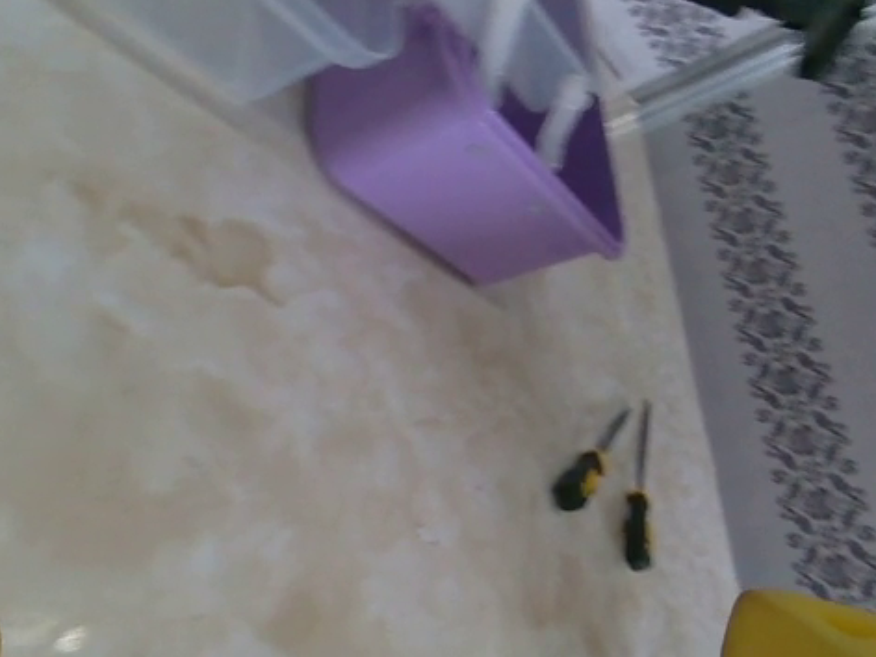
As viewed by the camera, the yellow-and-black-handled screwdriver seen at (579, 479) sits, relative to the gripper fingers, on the right.
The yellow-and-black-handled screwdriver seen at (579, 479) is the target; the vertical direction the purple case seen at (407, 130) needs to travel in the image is down.
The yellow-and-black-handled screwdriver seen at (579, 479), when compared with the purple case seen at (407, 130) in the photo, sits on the right.
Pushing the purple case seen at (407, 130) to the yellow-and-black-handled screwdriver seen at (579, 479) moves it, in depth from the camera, farther
